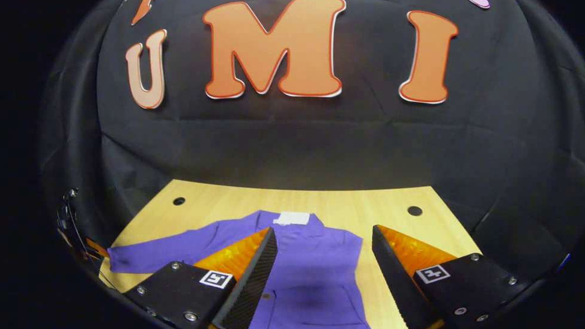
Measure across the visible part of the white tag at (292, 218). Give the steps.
Actual size: about 9.0 cm
Endpoints: (277, 218), (309, 218)
Apparent size = 309 - 277 = 32 px
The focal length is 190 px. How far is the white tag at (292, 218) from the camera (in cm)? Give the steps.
Depth = focal length * actual size / apparent size = 190 * 9.0 / 32 = 53.4 cm
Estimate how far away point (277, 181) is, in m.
0.637
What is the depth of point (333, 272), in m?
0.343
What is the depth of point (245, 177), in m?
0.627
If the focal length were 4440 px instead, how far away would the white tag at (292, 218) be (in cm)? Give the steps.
Depth = focal length * actual size / apparent size = 4440 * 9.0 / 32 = 1248.8 cm
